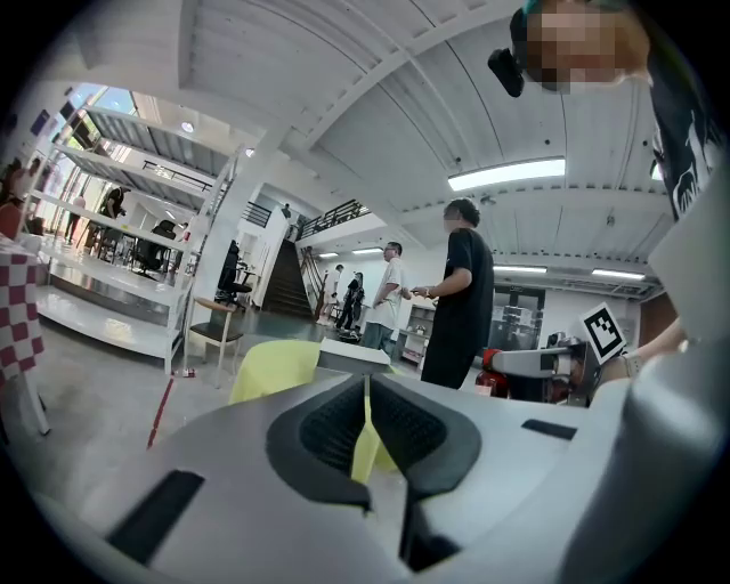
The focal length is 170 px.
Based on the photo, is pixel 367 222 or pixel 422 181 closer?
pixel 422 181

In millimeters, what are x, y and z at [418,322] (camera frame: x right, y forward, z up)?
(1169, 3649, -688)

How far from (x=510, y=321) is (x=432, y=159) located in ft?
16.215

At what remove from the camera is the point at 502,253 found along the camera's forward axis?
324.9 cm

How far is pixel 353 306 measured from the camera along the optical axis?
408.3 centimetres

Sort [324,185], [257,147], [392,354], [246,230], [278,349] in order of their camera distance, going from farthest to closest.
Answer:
1. [324,185]
2. [246,230]
3. [392,354]
4. [257,147]
5. [278,349]

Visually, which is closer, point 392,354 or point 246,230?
point 392,354

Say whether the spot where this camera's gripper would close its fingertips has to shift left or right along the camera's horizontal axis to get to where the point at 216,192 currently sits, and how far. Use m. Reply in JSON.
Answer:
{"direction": "left", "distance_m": 1.161}

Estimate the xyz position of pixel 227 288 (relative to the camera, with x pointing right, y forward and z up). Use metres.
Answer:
(-2.246, 2.393, 0.047)

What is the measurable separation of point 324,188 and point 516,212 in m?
7.725

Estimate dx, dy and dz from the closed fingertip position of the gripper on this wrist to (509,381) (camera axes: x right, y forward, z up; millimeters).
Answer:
(177, 57, -63)

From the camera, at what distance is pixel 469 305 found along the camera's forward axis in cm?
78.5

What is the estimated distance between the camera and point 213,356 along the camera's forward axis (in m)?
1.395

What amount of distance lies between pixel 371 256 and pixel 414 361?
10.344ft

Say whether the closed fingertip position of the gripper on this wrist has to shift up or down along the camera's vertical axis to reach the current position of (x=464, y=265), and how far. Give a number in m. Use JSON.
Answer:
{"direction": "up", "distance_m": 0.178}

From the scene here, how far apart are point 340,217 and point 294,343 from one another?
5.360m

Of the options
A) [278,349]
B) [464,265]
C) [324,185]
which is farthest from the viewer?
[324,185]

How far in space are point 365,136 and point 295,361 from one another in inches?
92.31

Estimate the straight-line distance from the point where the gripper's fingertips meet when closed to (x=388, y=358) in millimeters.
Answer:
533

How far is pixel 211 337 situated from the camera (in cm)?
103.7

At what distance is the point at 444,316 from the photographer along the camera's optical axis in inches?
33.62

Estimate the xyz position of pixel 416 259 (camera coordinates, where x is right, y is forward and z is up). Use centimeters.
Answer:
(127.6, 407.4, 76.9)

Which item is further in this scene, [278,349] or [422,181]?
[422,181]

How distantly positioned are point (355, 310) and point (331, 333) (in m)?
1.080

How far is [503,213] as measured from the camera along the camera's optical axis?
2136 mm

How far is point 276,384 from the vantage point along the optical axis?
35.1 cm

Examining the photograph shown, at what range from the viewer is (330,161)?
2035mm
